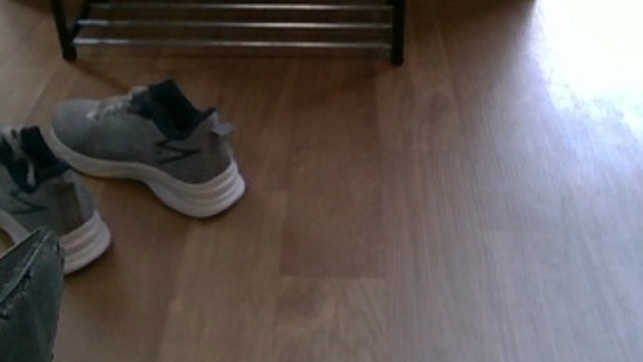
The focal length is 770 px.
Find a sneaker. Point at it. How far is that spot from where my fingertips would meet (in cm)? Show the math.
Where the fingertips would meet: at (377, 257), depth ≈ 10.0 cm
Sneaker: at (146, 135), depth ≈ 85.6 cm
Ahead = object depth - fingertip depth = 85.6 - 10.0 = 75.6 cm
Right of the fingertips ≈ -20.0 cm
Down from the fingertips ≈ 3.2 cm
Distance = sqrt(ahead^2 + right^2 + down^2) = sqrt(75.6^2 + (-20.0)^2 + 3.2^2) = 78.3 cm
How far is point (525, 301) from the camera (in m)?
0.75
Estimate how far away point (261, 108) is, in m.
1.03
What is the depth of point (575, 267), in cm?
78.8
